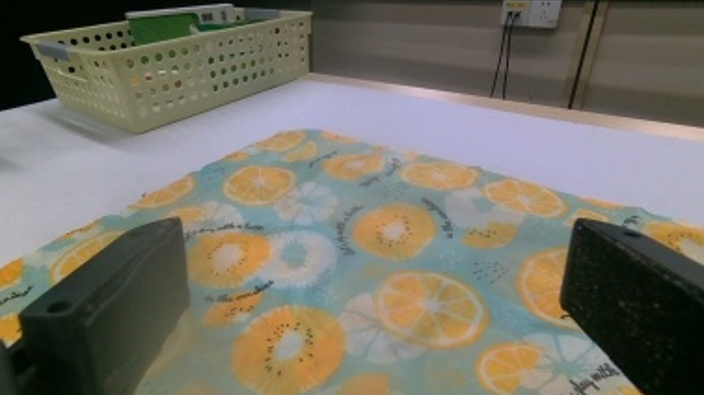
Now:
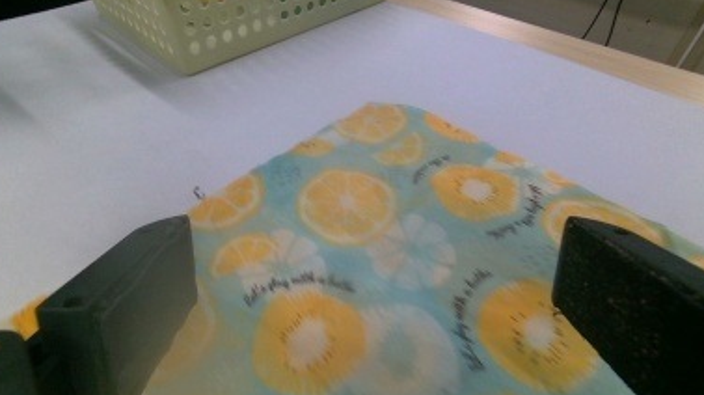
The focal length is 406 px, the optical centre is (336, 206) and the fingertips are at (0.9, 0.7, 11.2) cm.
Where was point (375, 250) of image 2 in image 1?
[279, 205]
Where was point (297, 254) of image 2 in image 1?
[220, 214]
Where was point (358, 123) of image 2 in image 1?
[270, 142]
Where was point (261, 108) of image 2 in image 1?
[197, 145]
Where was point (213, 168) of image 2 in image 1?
[157, 181]
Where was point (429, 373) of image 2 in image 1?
[316, 261]
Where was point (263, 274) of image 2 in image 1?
[195, 227]
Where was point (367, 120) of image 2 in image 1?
[277, 139]
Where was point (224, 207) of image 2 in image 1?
[165, 194]
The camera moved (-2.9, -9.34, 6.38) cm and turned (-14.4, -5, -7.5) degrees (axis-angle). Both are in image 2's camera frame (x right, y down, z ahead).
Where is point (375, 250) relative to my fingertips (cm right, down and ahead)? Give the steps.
Match in image 1: (279, 205)
Lens distortion: small
With the camera's turn undone = (279, 205) rotated by (14.4, 5, 7.5) degrees = (321, 96)
Parallax in y = 96 - 250 = -154 px
Pixels from centre = 96 - 206 = -110 px
Depth = (focal length * move down - pixels from centre * move ahead) / parallax = (406 * (-9.34) - (-110) * 6.38) / (-154) = (-3792.04 - (-701.8)) / (-154) = -3090.24 / (-154) = 20.1 cm
Right of the camera = (x - centre x) * depth / focal length = (375 - 336) * 20.1 / 406 = 1.9 cm
Down from the camera = (y - centre y) * depth / focal length = (250 - 206) * 20.1 / 406 = 2.2 cm
From the fingertips = (right, down, depth) - fingertips = (1.9, 2.2, 20.1) - (0.9, 0.7, 11.2) = (1.0, 1.5, 8.9) cm
Between the fingers? no
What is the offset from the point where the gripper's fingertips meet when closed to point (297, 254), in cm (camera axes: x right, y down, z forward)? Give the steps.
Match in image 1: (220, 214)
Lens distortion: small
With the camera's turn undone = (220, 214) rotated by (14.4, 5, 7.5) degrees = (261, 98)
Parallax in y = 98 - 254 = -156 px
Pixels from centre = 98 - 206 = -108 px
Depth = (focal length * move down - pixels from centre * move ahead) / parallax = (406 * (-9.34) - (-108) * 6.38) / (-156) = (-3792.04 - (-689.04)) / (-156) = -3103 / (-156) = 19.9 cm
Right of the camera = (x - centre x) * depth / focal length = (297 - 336) * 19.9 / 406 = -1.9 cm
Down from the camera = (y - centre y) * depth / focal length = (254 - 206) * 19.9 / 406 = 2.4 cm
From the fingertips = (right, down, depth) - fingertips = (-1.9, 2.4, 19.9) - (0.9, 0.7, 11.2) = (-2.8, 1.7, 8.7) cm
Between the fingers? no
